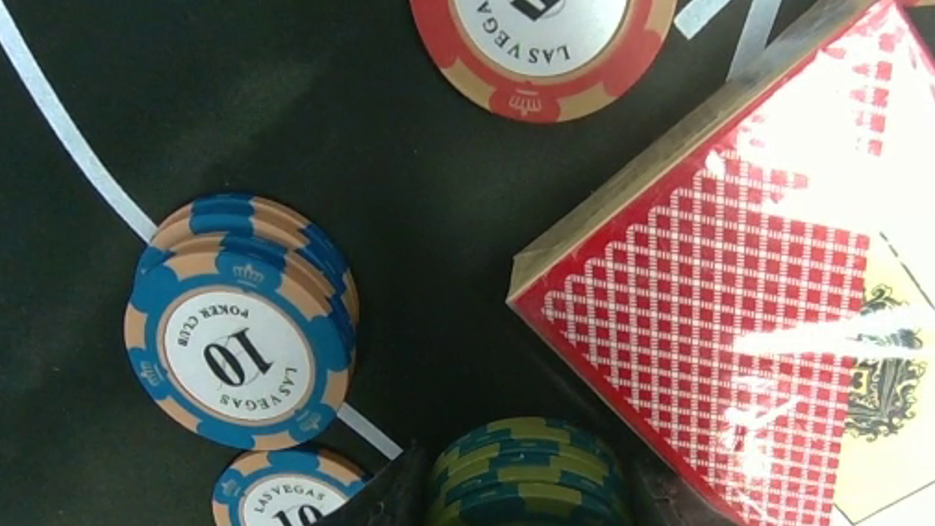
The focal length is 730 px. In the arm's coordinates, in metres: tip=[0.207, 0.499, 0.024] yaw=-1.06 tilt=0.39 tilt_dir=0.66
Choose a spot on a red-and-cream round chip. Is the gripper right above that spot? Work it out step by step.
Red-and-cream round chip: at (543, 15)
Spot straight below the gripper: (530, 466)
Gap right in the picture ≈ 0.002 m
Gap up in the picture ≈ 0.084 m
Picture right, in the arm's axes = (cos(yaw), sin(yaw)) = (cos(-1.06), sin(-1.06)) = (0.489, -0.872)
Picture up, in the arm's axes = (-sin(yaw), cos(yaw)) = (0.872, 0.489)
Move = gap right · picture right + gap up · picture up = 0.002 · (0.489, -0.872) + 0.084 · (0.872, 0.489) = (0.074, 0.039) m
New position = tip + move = (0.207, 0.499) + (0.074, 0.039) = (0.281, 0.538) m
Distance to move = √(0.074² + 0.039²) = 0.084 m
Lined up (within 0.02 m)? 0.084 ≥ 0.02, so no
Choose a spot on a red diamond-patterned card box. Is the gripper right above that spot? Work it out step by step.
Red diamond-patterned card box: at (815, 297)
Spot straight below the gripper: (530, 466)
Gap right in the picture ≈ 0.044 m
Gap up in the picture ≈ 0.046 m
Picture right, in the arm's axes = (cos(yaw), sin(yaw)) = (cos(-1.06), sin(-1.06)) = (0.489, -0.872)
Picture up, in the arm's axes = (-sin(yaw), cos(yaw)) = (0.872, 0.489)
Move = gap right · picture right + gap up · picture up = 0.044 · (0.489, -0.872) + 0.046 · (0.872, 0.489) = (0.062, -0.016) m
New position = tip + move = (0.207, 0.499) + (0.062, -0.016) = (0.269, 0.483) m
Distance to move = √(0.062² + (-0.016)²) = 0.064 m
Lined up (within 0.02 m)? 0.064 ≥ 0.02, so no
